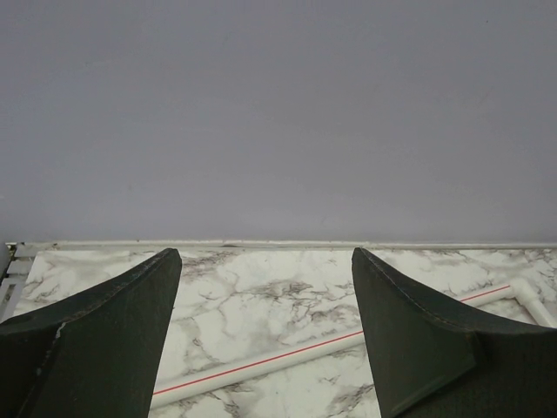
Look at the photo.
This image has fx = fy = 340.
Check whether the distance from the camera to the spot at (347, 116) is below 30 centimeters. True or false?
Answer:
False.
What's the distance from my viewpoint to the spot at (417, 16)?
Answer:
32.7 centimeters.
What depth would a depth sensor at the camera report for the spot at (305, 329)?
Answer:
52.1 centimeters.
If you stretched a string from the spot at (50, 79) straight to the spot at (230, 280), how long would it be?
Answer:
35.6 centimeters.
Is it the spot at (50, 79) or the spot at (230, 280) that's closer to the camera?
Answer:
The spot at (50, 79).
